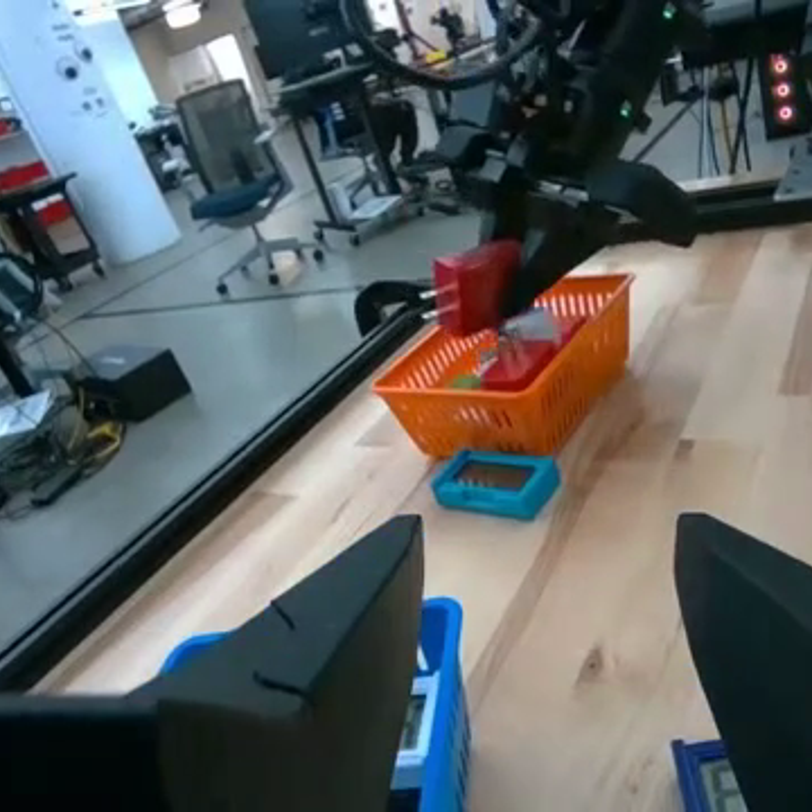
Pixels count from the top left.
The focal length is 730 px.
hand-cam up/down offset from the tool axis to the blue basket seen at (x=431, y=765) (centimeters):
down: 10.5
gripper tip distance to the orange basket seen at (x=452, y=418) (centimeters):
30.6
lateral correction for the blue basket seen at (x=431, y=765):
left
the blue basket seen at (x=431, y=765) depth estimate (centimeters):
20.1
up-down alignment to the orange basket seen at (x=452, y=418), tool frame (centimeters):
down: 8.9
